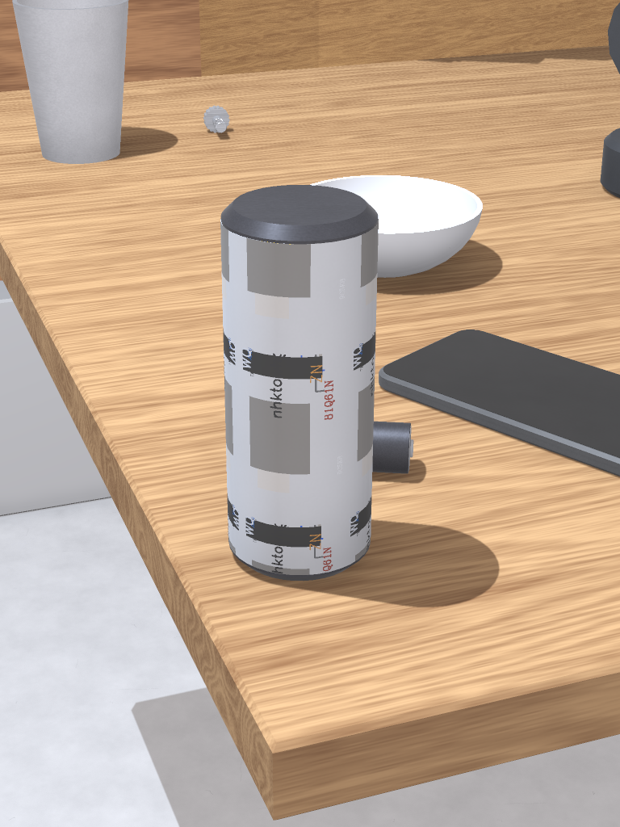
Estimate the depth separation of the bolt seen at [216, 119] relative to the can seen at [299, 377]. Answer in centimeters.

59.3 centimeters

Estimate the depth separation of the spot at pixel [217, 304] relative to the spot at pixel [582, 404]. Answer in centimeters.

13.1 centimeters

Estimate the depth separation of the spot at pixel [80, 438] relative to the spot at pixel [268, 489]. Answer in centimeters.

181.3 centimeters

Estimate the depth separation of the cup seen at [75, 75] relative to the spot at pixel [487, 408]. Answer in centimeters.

34.4 centimeters

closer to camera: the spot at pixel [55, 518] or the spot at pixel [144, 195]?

The spot at pixel [144, 195]

